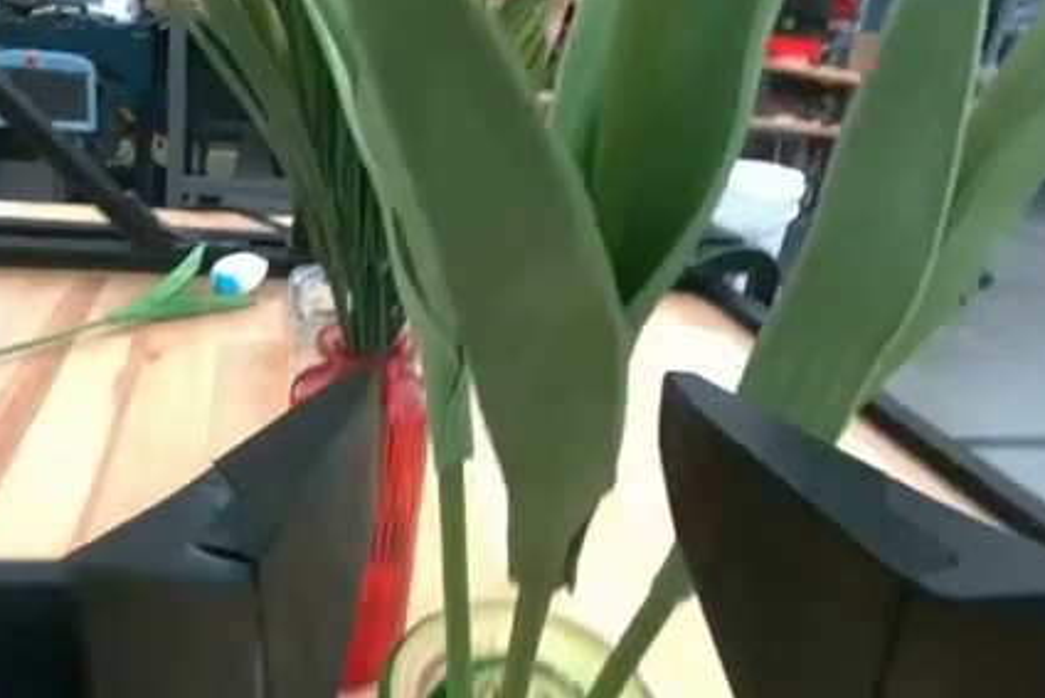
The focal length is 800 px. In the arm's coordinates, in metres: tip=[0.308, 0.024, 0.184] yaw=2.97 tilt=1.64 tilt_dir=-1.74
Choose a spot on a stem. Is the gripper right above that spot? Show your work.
Stem: pixel (531, 612)
Where the gripper would land: (528, 396)
Offset right in the image ≈ 0.003 m
Offset up in the image ≈ -0.001 m
Image right, in the arm's axes = (cos(yaw), sin(yaw)) = (cos(2.97), sin(2.97)) = (-0.985, 0.171)
Image up, in the arm's axes = (-sin(yaw), cos(yaw)) = (-0.171, -0.985)
Move = offset right × image right + offset up × image up = 0.003 × (-0.985, 0.171) + (-0.001) × (-0.171, -0.985) = (-0.003, 0.001) m
Goal = tip + move = (0.308, 0.024) + (-0.003, 0.001) = (0.305, 0.025) m
Distance to move = √((-0.003)² + 0.001²) = 0.003 m
Lined up (within 0.02 m)? 0.003 < 0.02, so yes
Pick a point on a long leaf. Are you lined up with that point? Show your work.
Long leaf: pixel (866, 265)
Where the gripper would land: (528, 396)
Offset right in the image ≈ 0.041 m
Offset up in the image ≈ -0.003 m
Image right, in the arm's axes = (cos(yaw), sin(yaw)) = (cos(2.97), sin(2.97)) = (-0.985, 0.171)
Image up, in the arm's axes = (-sin(yaw), cos(yaw)) = (-0.171, -0.985)
Move = offset right × image right + offset up × image up = 0.041 × (-0.985, 0.171) + (-0.003) × (-0.171, -0.985) = (-0.040, 0.010) m
Goal = tip + move = (0.308, 0.024) + (-0.040, 0.010) = (0.268, 0.034) m
Distance to move = √((-0.040)² + 0.010²) = 0.041 m
Lined up (within 0.02 m)? 0.041 ≥ 0.02, so no
